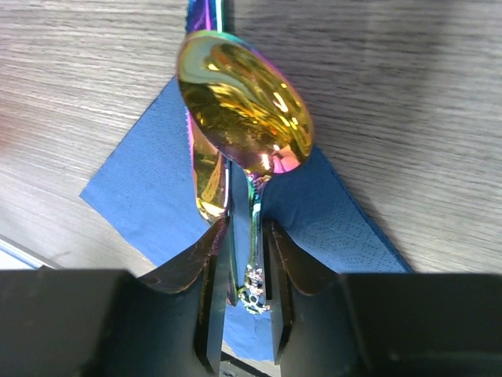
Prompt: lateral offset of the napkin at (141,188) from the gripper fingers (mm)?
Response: left by 64 mm

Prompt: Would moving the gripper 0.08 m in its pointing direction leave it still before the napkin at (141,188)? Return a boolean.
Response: false

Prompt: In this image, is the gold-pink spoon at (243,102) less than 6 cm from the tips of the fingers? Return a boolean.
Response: false

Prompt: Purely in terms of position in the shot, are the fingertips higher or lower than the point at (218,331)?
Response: higher

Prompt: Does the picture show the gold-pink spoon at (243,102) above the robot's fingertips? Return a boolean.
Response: true

